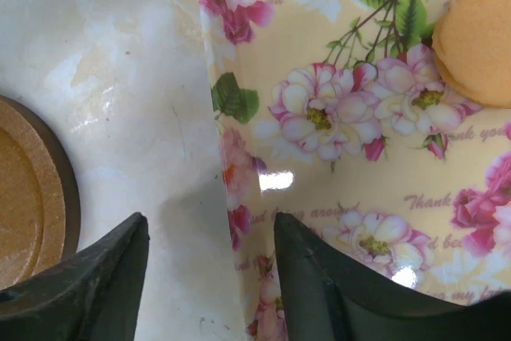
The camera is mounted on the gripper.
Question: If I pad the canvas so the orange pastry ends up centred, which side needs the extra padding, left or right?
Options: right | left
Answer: right

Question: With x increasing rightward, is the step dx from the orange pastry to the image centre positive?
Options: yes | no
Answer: no

